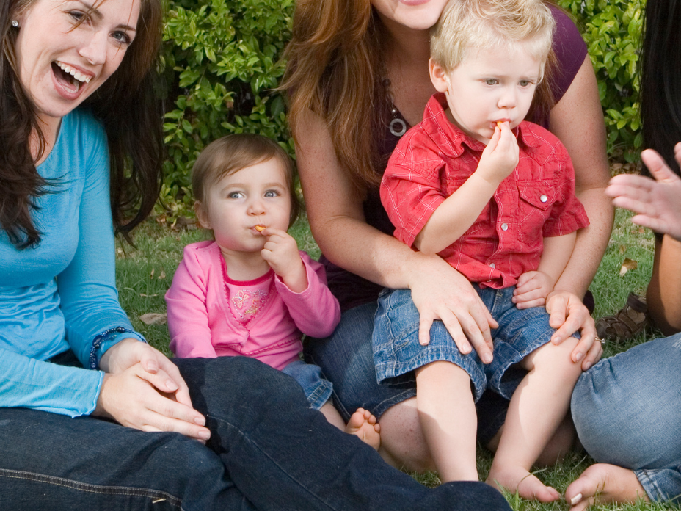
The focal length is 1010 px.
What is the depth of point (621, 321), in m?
3.928
